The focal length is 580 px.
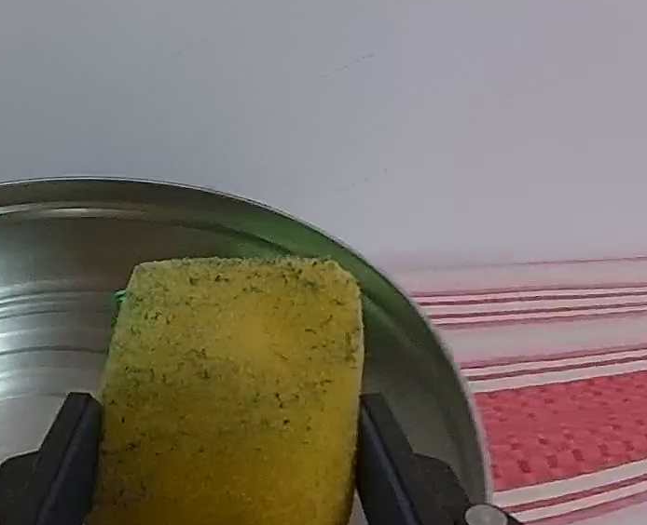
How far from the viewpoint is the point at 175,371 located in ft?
0.35

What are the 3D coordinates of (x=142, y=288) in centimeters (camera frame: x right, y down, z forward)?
(-3.9, 0.6, 12.0)

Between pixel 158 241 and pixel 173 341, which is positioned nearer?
pixel 173 341

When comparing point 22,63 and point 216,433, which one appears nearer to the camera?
point 216,433

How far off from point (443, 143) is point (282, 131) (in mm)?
85

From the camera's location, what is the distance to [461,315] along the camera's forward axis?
12.01 inches

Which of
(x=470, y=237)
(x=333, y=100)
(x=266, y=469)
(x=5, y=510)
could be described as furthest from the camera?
(x=470, y=237)

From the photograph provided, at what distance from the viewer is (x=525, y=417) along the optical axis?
0.808 ft

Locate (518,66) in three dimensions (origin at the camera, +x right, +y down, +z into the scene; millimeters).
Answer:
(105, -100, 277)

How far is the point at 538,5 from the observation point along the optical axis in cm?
26.1

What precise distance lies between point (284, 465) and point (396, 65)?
21.5 cm

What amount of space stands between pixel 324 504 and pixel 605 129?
0.30 metres

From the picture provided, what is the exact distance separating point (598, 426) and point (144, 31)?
0.900 feet

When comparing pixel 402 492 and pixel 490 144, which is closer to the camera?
pixel 402 492

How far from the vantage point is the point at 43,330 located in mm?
228

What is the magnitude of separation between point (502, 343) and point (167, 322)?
8.54 inches

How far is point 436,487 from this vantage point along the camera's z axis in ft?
0.29

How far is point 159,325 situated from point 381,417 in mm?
48

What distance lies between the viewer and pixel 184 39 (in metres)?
0.24

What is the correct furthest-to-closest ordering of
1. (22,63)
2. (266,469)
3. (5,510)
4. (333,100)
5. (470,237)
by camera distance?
1. (470,237)
2. (333,100)
3. (22,63)
4. (266,469)
5. (5,510)

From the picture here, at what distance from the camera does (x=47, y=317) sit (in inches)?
9.10

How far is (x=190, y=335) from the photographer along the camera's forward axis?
113 mm

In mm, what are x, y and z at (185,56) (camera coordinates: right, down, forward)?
(-59, -93, 242)
